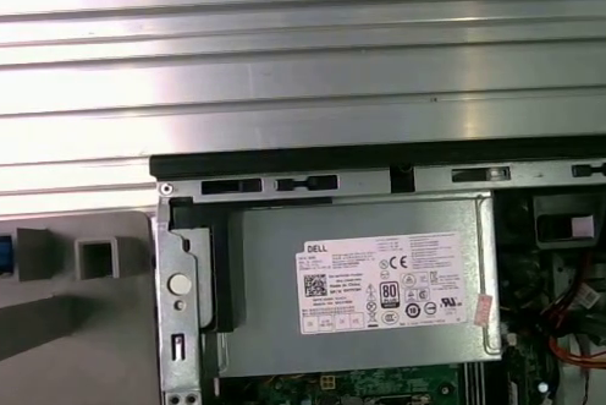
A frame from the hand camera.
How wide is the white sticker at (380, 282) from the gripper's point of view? 4.2 cm.
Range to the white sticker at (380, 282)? 22.3 cm.
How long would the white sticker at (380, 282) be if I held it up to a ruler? 7.6 cm.
